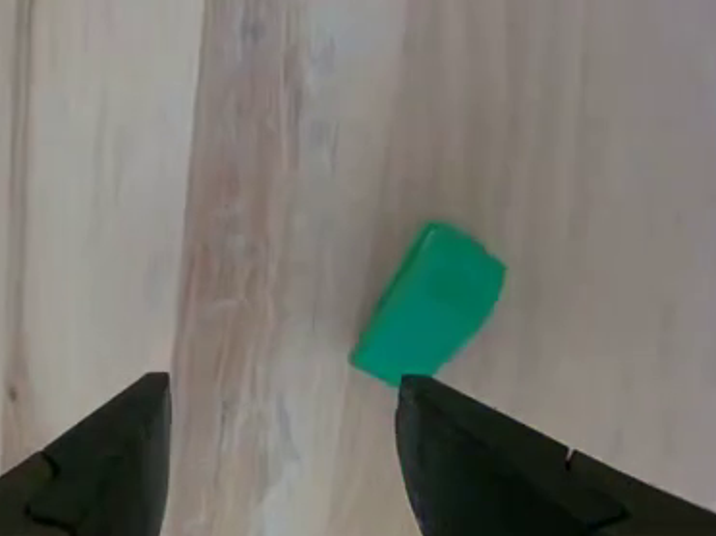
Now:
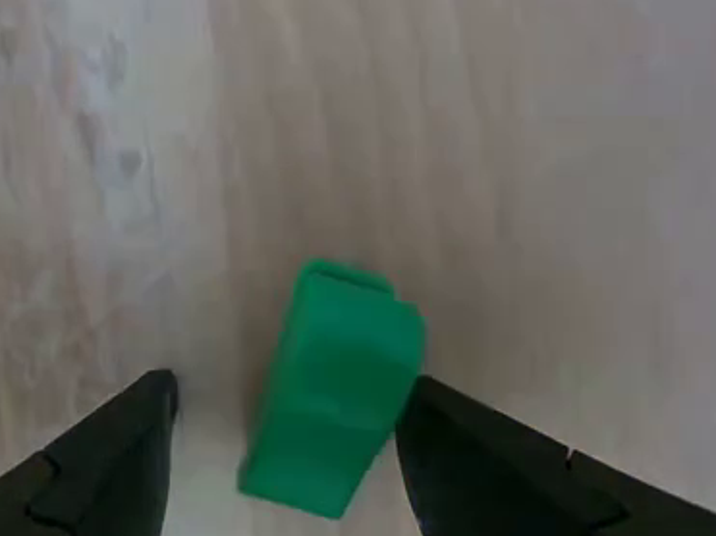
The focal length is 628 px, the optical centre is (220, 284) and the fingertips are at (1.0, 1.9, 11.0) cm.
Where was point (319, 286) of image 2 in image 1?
[435, 240]
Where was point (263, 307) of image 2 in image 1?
[391, 243]
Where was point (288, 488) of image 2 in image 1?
[384, 368]
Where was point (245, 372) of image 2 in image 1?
[366, 289]
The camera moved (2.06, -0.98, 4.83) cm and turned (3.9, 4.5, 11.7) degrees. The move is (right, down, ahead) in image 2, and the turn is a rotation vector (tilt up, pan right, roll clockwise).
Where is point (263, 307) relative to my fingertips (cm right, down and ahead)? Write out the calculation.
In image 1: (391, 243)
Lens distortion: small
Corrected for the turn = (391, 243) rotated by (-3.9, -4.5, -11.7) degrees = (332, 258)
Disparity in x = 332 - 263 = 69 px
Pixels from centre = 332 - 220 = 112 px
Depth = (focal length * move right - pixels from centre * move ahead) / disparity = (628 * 2.06 - 112 * 4.83) / 69 = (1293.68 - 540.96) / 69 = 752.72 / 69 = 10.9 cm
Right of the camera = (x - centre x) * depth / focal length = (263 - 220) * 10.9 / 628 = 0.7 cm
Down from the camera = (y - centre y) * depth / focal length = (307 - 284) * 10.9 / 628 = 0.4 cm
From the fingertips = (right, down, depth) - fingertips = (0.7, 0.4, 10.9) - (1.0, 1.9, 11.0) = (-0.3, -1.5, -0.1) cm
Between the fingers? maybe
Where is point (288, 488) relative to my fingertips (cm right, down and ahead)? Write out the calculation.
In image 1: (384, 368)
Lens distortion: small
Corrected for the turn = (384, 368) rotated by (-3.9, -4.5, -11.7) degrees = (352, 380)
Disparity in y = 380 - 488 = -108 px
Pixels from centre = 380 - 284 = 96 px
Depth = (focal length * move down - pixels from centre * move ahead) / disparity = (628 * (-0.98) - 96 * 4.83) / (-108) = (-615.44 - 463.68) / (-108) = -1079.12 / (-108) = 10.0 cm
Right of the camera = (x - centre x) * depth / focal length = (288 - 220) * 10.0 / 628 = 1.1 cm
Down from the camera = (y - centre y) * depth / focal length = (488 - 284) * 10.0 / 628 = 3.2 cm
From the fingertips = (right, down, depth) - fingertips = (1.1, 3.2, 10.0) - (1.0, 1.9, 11.0) = (0.1, 1.3, -1.0) cm
Between the fingers? yes
